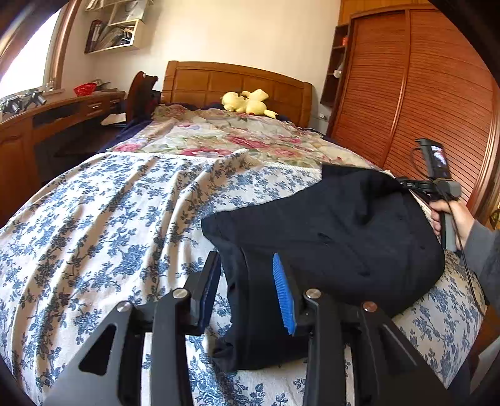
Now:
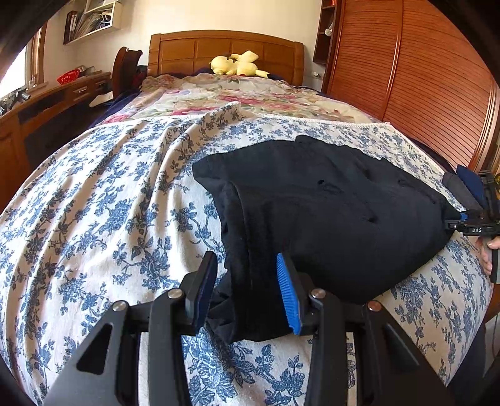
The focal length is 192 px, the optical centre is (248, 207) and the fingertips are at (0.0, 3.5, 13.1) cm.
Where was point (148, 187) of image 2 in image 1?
[160, 237]
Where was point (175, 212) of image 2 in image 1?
[186, 266]
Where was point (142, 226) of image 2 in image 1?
[154, 275]
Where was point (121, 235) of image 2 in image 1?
[136, 281]
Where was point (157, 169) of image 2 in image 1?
[168, 218]
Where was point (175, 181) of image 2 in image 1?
[185, 233]
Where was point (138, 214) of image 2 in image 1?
[151, 263]
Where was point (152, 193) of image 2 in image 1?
[164, 244]
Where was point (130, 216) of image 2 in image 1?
[144, 265]
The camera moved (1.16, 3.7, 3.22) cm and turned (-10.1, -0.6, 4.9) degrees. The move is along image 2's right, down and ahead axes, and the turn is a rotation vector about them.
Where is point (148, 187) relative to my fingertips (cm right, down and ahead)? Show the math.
Same point in image 1: (160, 237)
Lens distortion: too large to triangulate
Estimated depth ≈ 24.4 cm
Right of the camera ≈ -14.1 cm
Down from the camera ≈ -2.7 cm
Offset = (right, down, depth) - fingertips = (-14.1, -2.7, 24.4) - (0.0, 3.5, 13.1) = (-14.1, -6.2, 11.3) cm
Would the fingertips close on that exact spot? no
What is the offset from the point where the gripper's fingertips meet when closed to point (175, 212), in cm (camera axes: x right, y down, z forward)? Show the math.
Same point in image 1: (186, 266)
Lens distortion: too large to triangulate
Estimated depth ≈ 22.3 cm
Right of the camera ≈ -8.8 cm
Down from the camera ≈ 0.6 cm
Offset = (right, down, depth) - fingertips = (-8.8, 0.6, 22.3) - (0.0, 3.5, 13.1) = (-8.8, -2.9, 9.2) cm
Would the fingertips close on that exact spot? no
